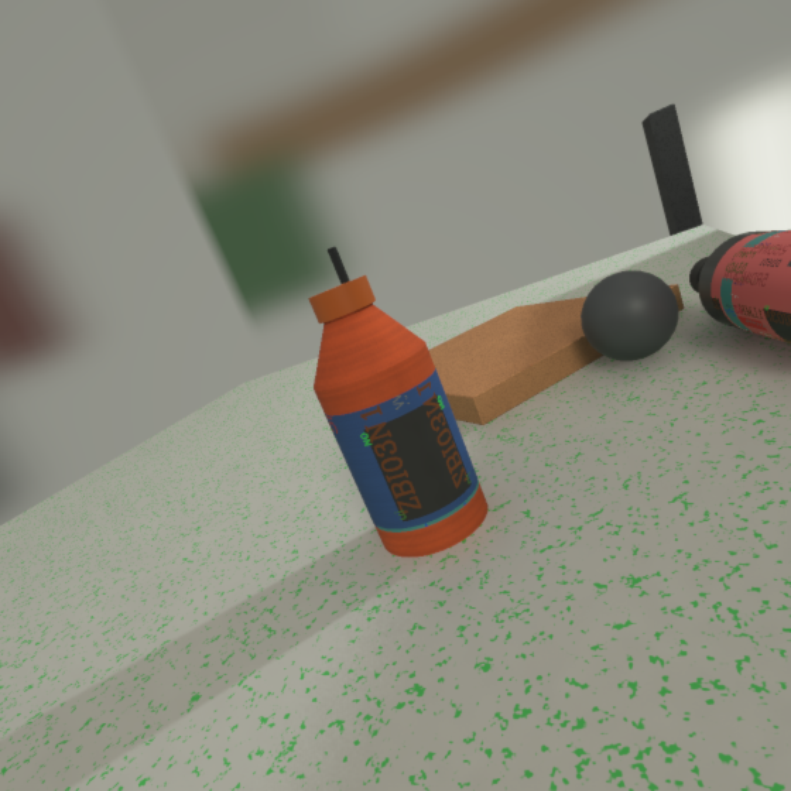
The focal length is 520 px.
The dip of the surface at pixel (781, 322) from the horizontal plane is 80 deg.
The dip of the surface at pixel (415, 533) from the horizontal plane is 89 deg.
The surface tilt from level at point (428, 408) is 90 deg.
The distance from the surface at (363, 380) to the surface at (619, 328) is 220 mm.
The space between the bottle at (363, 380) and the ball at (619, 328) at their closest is 161 mm.
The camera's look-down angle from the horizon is 14 deg.
